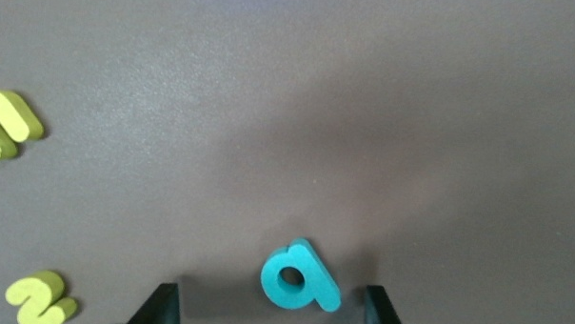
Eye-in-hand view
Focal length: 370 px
horizontal and vertical gripper correction for the pale yellow-green letter at (x=13, y=120) = left: 9.9 cm and up: 7.9 cm
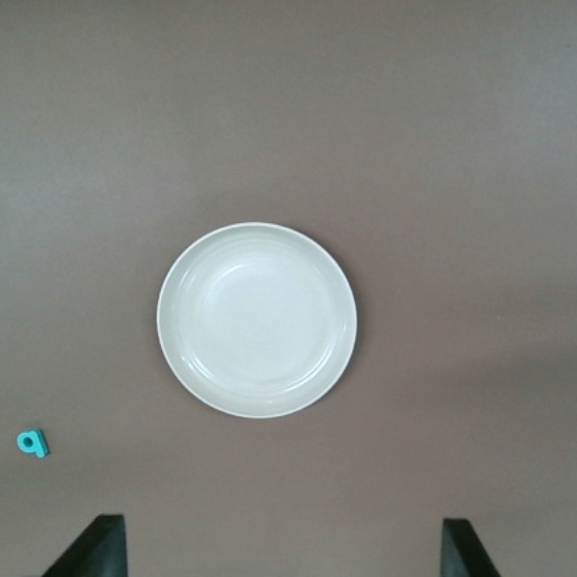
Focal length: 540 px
horizontal and vertical gripper correction for the beige plate at (x=258, y=319) = left: 5.3 cm and up: 3.0 cm
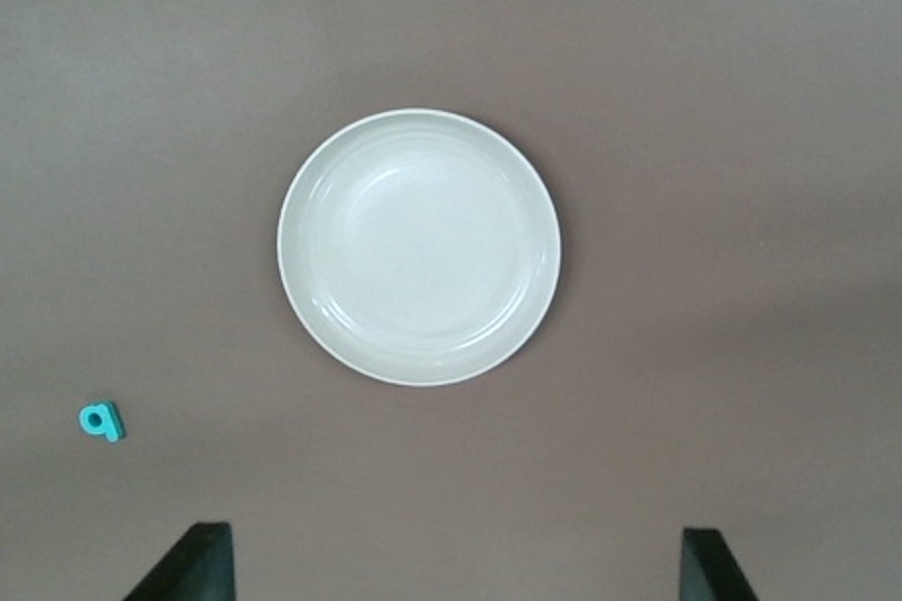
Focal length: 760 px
horizontal and vertical gripper correction for the beige plate at (x=421, y=246) = left: 5.3 cm and up: 3.0 cm
